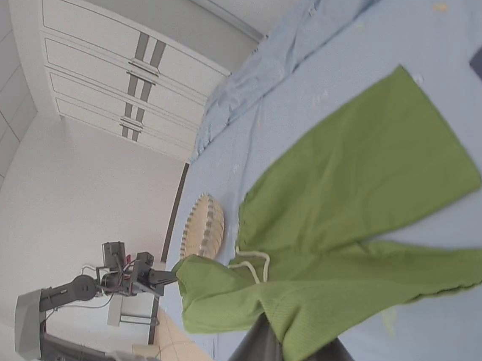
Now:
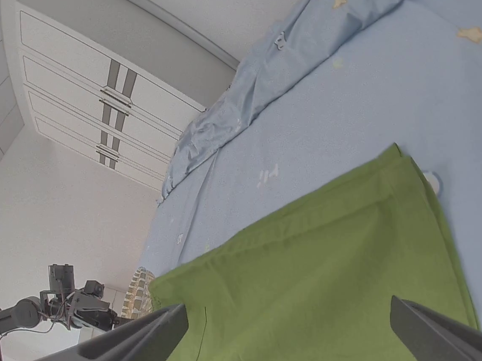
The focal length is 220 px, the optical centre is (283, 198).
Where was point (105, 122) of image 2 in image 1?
[131, 93]
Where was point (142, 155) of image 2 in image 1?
[166, 123]
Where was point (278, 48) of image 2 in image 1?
[311, 15]
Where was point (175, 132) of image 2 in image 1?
[201, 97]
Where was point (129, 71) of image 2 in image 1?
[158, 42]
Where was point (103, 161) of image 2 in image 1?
[126, 134]
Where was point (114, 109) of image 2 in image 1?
[141, 80]
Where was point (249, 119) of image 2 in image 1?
[291, 68]
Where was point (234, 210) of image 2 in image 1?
[294, 125]
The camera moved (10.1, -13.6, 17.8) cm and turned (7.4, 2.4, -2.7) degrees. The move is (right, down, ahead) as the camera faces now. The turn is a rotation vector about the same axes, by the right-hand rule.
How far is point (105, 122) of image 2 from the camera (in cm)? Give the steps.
Same point in image 1: (131, 93)
Lens distortion: too large to triangulate
Estimated depth ≈ 138.5 cm
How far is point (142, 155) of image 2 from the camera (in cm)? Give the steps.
Same point in image 1: (166, 123)
Lens distortion: too large to triangulate
Estimated depth ≈ 175.0 cm
